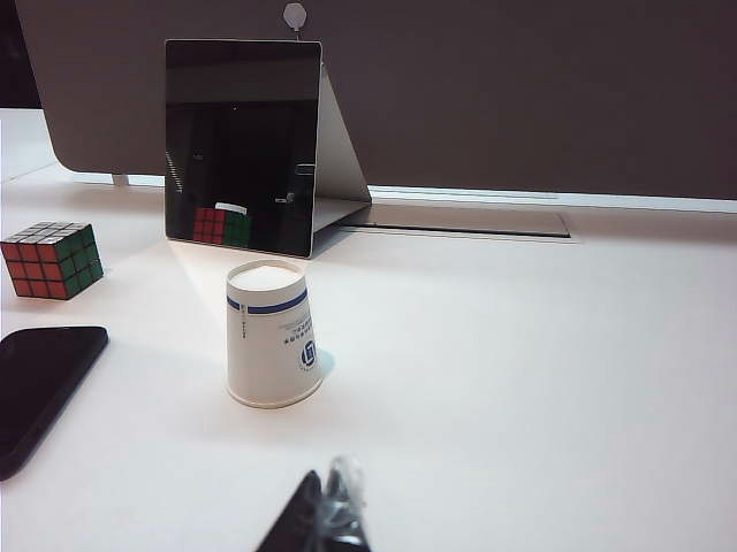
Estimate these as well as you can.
To grasp the cup, the gripper must open about 58 millimetres.
Physically, the cup is about 104 millimetres in length.
Measured from the camera, the farther of the colour cube at <52, 258> and the phone is the colour cube.
Relative to the camera, the cup sits at a depth of 351 millimetres.
